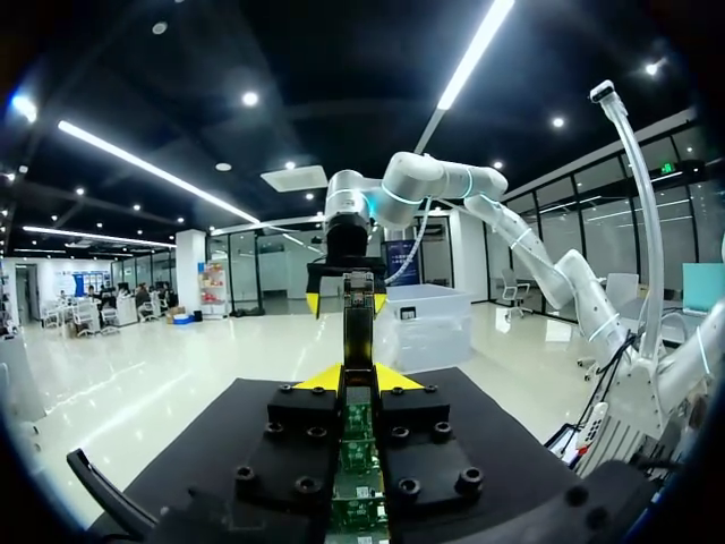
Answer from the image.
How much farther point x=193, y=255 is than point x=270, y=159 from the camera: 6 feet.
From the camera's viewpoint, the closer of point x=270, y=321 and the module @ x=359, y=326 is the module @ x=359, y=326.
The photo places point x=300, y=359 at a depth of 9 feet.
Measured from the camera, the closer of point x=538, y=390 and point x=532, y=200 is point x=538, y=390.
